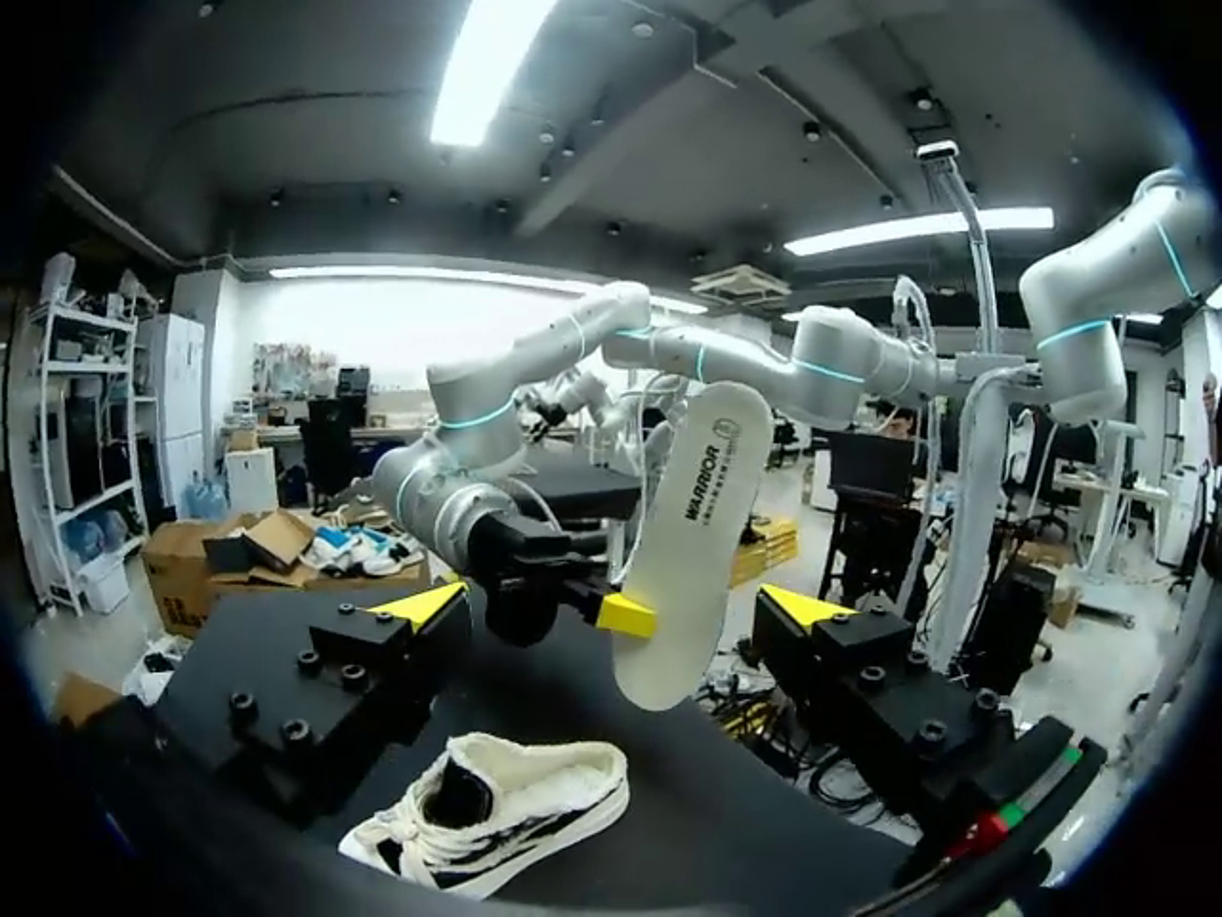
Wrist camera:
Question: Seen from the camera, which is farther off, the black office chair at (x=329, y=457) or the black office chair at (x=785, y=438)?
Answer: black office chair at (x=785, y=438)

